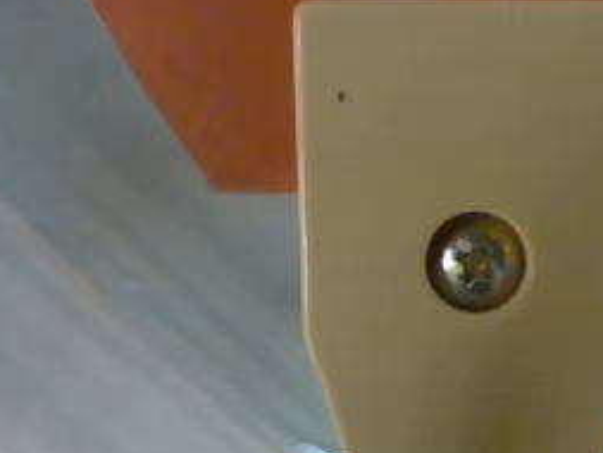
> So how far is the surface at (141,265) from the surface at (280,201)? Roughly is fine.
5 centimetres.
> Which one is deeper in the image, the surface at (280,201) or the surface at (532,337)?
The surface at (280,201).
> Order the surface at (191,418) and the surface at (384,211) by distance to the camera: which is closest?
The surface at (384,211).
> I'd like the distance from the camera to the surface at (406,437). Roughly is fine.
7 centimetres.
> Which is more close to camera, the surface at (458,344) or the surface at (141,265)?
The surface at (458,344).
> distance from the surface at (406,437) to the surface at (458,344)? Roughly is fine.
1 centimetre.
